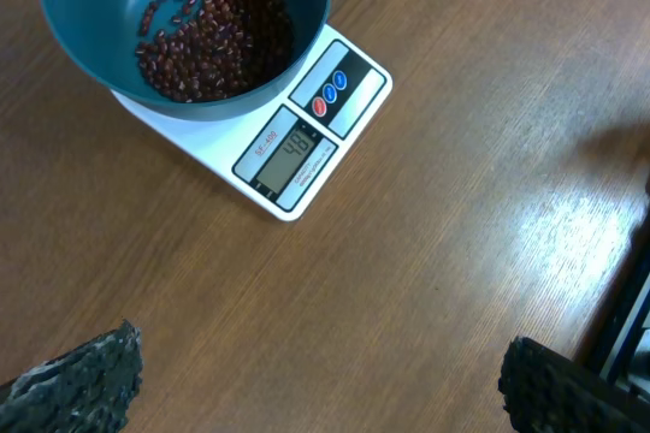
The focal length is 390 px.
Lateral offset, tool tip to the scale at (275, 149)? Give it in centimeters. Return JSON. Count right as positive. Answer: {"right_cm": -4.1}
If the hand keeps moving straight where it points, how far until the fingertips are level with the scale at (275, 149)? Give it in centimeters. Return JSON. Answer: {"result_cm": 22.3}
